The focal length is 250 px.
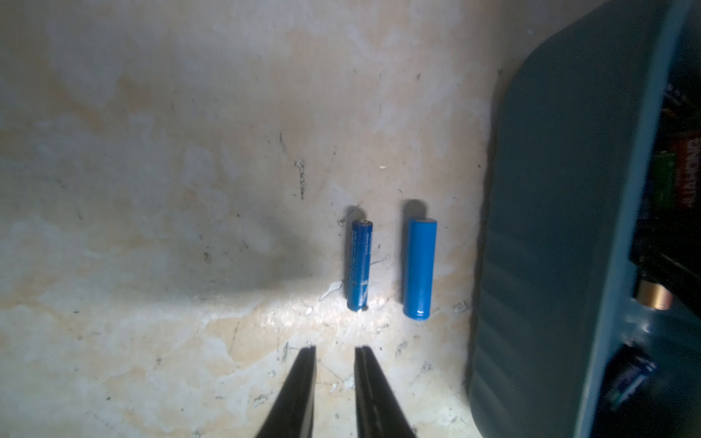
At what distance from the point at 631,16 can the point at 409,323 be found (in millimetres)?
136

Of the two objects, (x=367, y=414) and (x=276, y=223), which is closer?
(x=367, y=414)

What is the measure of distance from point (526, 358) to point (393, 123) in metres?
0.112

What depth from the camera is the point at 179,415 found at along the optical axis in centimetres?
12.3

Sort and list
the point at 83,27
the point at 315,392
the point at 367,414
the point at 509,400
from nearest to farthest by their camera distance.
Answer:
the point at 367,414 < the point at 83,27 < the point at 509,400 < the point at 315,392

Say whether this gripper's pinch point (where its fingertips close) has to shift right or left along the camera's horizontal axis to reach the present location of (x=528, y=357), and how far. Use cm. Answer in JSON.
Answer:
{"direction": "right", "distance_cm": 7.6}

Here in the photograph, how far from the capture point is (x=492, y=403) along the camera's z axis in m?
0.124

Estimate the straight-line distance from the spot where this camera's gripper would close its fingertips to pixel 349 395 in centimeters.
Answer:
6.3

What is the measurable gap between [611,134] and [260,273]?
0.135 meters

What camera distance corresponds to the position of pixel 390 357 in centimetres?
14.0

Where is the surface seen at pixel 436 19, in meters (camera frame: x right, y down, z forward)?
(0.043, -0.086, 0.113)

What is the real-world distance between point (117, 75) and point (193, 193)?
0.162 feet

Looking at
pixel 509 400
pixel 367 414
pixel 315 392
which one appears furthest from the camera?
pixel 315 392

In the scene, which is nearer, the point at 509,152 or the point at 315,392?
the point at 509,152

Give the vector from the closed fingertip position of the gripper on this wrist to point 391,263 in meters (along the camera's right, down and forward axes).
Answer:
(0.025, -0.028, 0.035)

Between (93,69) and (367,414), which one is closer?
(367,414)

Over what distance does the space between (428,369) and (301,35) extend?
178 millimetres

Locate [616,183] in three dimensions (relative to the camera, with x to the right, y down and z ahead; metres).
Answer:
(0.077, -0.009, 0.069)

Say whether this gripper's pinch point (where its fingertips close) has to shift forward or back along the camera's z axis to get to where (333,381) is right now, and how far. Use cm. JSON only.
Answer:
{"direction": "forward", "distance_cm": 4.1}

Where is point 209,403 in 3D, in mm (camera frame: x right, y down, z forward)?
(-69, 89, 125)

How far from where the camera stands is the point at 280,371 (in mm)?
129

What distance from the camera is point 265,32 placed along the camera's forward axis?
10.2 centimetres

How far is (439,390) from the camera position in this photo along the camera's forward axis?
151 mm

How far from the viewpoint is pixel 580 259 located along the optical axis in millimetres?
79

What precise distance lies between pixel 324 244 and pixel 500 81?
11.8 cm

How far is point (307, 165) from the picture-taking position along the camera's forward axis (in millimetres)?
114

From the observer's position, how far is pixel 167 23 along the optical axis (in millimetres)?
95
